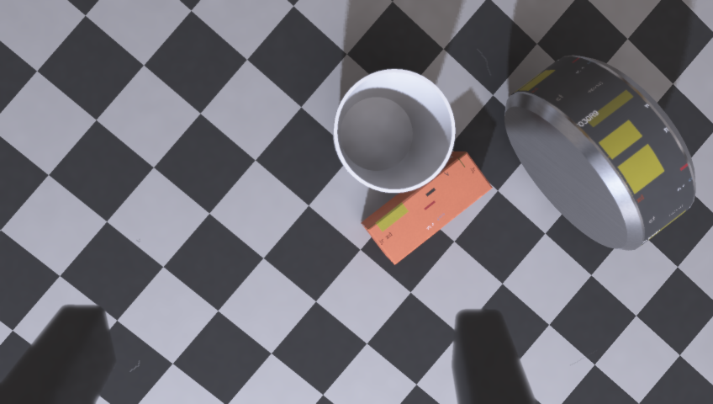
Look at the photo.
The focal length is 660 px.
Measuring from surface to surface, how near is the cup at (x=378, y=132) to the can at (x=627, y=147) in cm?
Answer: 3
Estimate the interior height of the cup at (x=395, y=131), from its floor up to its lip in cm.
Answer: 5
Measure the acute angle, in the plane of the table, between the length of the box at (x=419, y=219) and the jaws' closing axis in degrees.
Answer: 38
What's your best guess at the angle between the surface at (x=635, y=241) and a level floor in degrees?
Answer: 65
